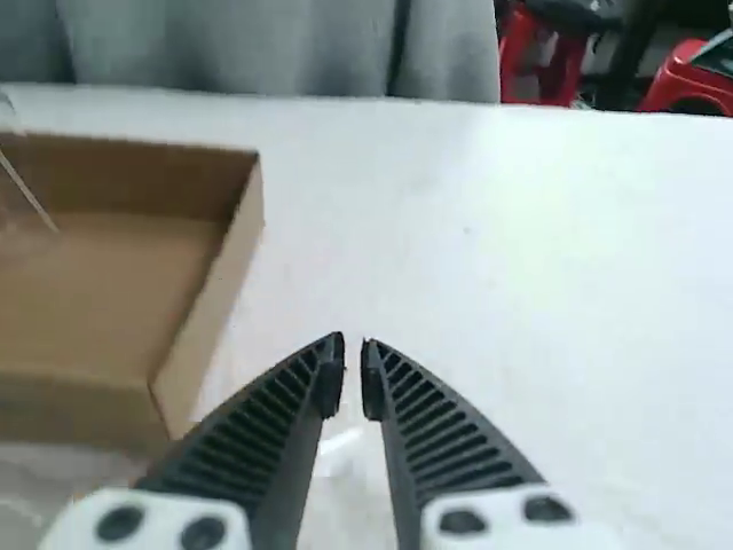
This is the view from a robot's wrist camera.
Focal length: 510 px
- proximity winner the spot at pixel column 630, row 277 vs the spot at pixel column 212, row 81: the spot at pixel column 630, row 277
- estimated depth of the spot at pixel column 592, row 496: 0.233 metres
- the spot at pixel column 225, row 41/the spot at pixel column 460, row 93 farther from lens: the spot at pixel column 460, row 93
